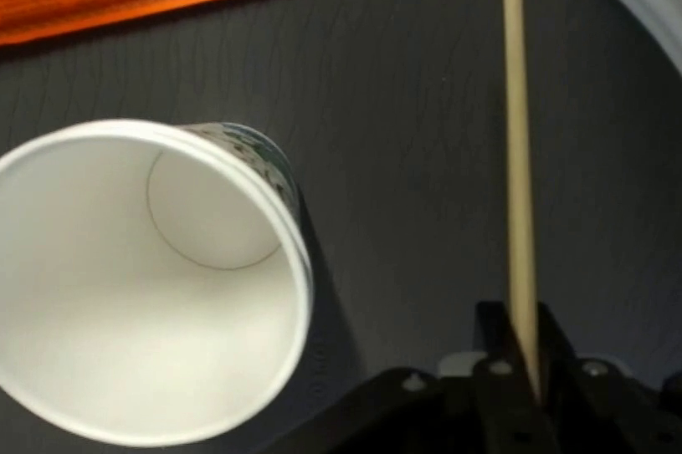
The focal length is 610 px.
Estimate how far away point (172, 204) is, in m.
0.25
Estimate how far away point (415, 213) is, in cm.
27.6
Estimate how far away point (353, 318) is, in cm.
29.3
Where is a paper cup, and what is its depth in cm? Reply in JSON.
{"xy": [128, 271], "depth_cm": 21.6}
